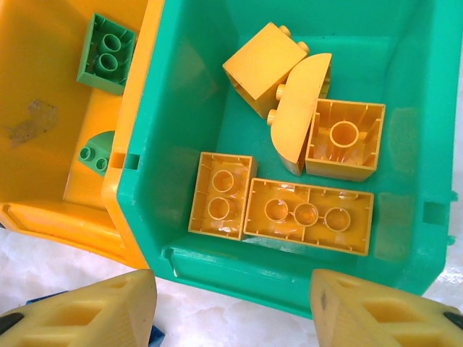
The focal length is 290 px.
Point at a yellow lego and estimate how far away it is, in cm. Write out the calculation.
Position in the image: (330, 218)
Edge pixels: (247, 208), (370, 224)
Span in the image = √((370 − 247)² + (224 − 208)²) = 124 px
Physical span ≈ 6.4 cm
Distance = focal length × physical span ÷ span in the image = 290 × 6.4 ÷ 124 = 15.0 cm
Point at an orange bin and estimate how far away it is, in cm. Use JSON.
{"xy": [53, 199], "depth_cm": 21.8}
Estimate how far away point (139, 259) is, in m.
0.156
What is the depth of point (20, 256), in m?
0.234
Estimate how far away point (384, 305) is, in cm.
7.1
